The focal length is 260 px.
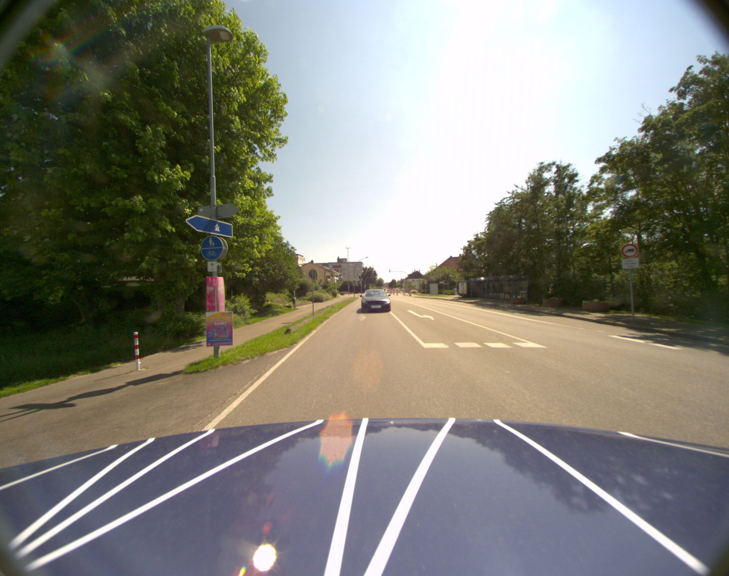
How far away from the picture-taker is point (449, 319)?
12855 mm

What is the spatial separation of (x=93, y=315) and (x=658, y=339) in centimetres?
2175

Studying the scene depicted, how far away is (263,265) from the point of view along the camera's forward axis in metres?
19.8

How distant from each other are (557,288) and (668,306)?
21.1 feet

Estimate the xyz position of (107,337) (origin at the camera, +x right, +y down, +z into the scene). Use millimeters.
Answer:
(-9321, 1675, 9222)

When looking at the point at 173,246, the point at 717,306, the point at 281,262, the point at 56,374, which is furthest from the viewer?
the point at 281,262

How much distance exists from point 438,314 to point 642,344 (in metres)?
8.67

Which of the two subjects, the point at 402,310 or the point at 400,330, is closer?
the point at 400,330

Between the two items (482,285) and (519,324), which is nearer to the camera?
(519,324)

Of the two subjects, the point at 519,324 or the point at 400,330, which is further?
the point at 519,324

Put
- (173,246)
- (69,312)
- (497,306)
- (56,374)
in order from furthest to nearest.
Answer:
(497,306), (69,312), (173,246), (56,374)

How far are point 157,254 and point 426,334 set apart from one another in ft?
31.5

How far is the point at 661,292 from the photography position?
1361 cm

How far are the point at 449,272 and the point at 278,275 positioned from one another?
6087cm

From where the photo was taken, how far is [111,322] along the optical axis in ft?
39.8

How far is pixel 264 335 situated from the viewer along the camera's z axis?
11612 mm

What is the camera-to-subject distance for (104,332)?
9.39 meters

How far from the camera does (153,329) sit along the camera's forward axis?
36.2 ft

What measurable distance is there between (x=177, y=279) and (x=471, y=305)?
21.8m

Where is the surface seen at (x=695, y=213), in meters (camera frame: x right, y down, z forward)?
(14.07, -3.32, 10.92)

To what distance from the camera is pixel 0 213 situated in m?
10.1

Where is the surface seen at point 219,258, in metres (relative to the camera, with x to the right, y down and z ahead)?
(-3.45, -0.76, 6.04)

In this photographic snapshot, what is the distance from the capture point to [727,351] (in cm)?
708
